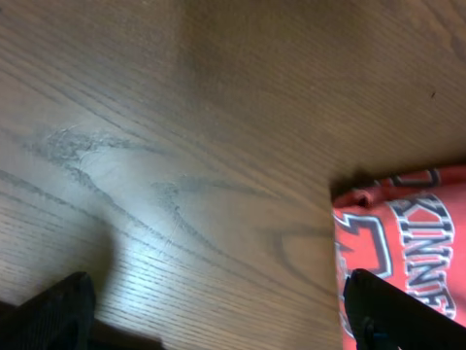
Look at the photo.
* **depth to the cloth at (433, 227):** 9.8in
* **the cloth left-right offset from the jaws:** Right 6.7in
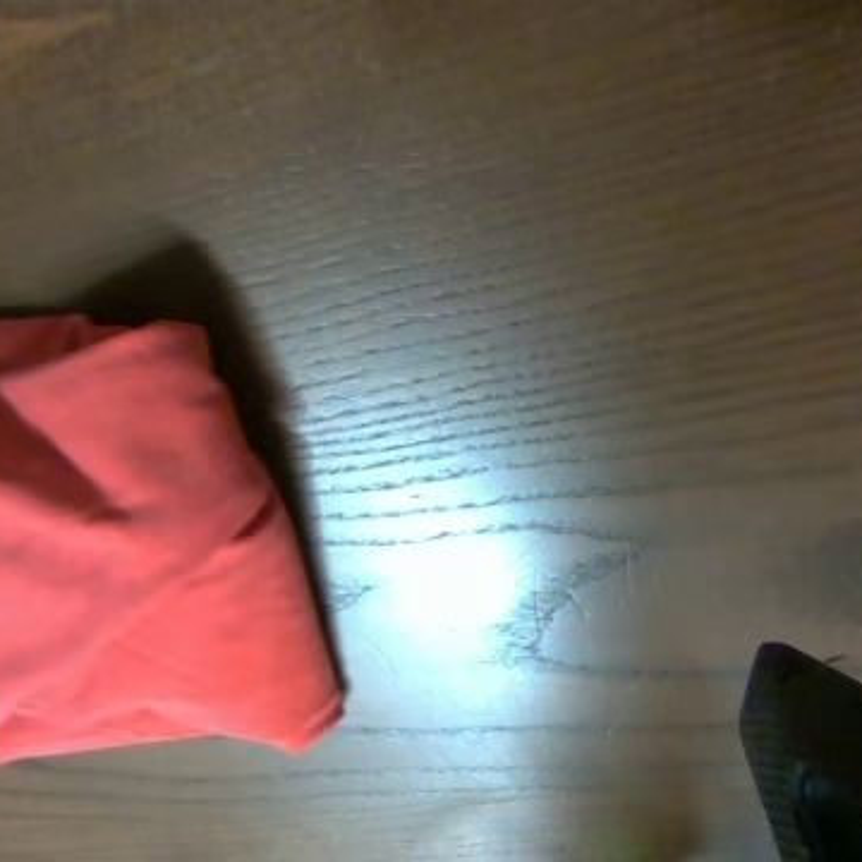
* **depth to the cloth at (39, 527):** 8.8in
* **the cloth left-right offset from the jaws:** Left 3.6in
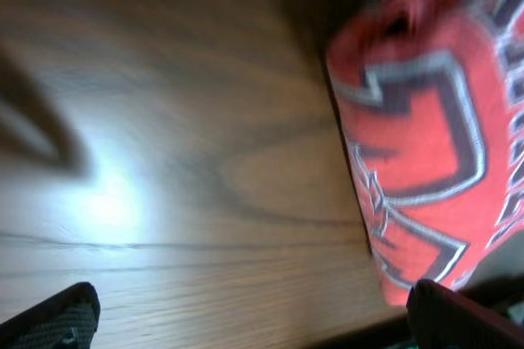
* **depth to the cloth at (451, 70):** 4.0in
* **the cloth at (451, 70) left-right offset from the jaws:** Right 2.5in
